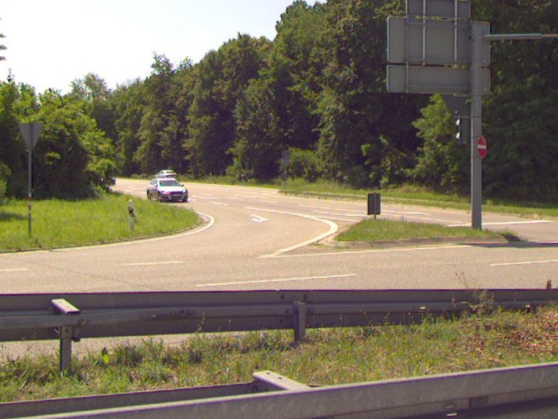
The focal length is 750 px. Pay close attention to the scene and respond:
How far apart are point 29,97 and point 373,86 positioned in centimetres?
3481

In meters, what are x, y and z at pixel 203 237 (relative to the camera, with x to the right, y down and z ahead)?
(-1.98, 0.69, 19.65)

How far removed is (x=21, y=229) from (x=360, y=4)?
49931 mm

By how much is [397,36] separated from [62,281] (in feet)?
43.8

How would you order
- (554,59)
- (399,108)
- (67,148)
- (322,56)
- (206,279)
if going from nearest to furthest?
(206,279) < (67,148) < (554,59) < (399,108) < (322,56)

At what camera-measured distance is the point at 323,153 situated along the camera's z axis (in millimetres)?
68782

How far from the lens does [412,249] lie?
15.8 meters

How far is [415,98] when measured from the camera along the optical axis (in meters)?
62.2

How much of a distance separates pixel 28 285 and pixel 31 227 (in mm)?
10017

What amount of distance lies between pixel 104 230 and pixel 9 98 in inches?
545

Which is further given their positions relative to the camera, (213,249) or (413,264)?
(213,249)

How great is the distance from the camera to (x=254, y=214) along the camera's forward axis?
31.7 m

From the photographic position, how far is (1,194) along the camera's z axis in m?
28.1

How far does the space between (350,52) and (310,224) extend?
143 feet

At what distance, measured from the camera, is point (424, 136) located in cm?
5585

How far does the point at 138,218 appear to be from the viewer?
25.0m

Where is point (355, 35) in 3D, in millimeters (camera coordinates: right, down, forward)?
(6583, -14516, 64681)

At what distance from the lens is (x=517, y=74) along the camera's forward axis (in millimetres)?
53143

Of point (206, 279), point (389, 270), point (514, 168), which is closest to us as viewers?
point (206, 279)

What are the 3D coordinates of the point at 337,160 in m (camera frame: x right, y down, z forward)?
(5.54, -4.57, 72.62)

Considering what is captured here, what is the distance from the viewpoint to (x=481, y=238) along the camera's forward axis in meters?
18.8

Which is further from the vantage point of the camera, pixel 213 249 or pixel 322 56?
pixel 322 56
